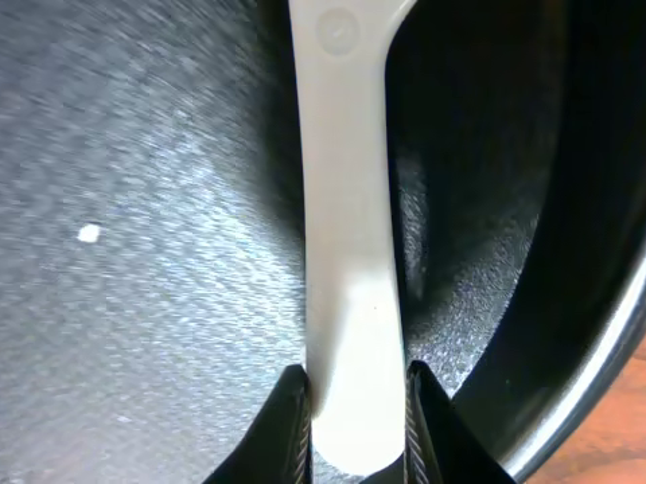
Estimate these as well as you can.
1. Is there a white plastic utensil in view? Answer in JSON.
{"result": true}
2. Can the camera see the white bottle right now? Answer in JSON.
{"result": false}
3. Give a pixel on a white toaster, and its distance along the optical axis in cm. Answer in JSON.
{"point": null, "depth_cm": null}
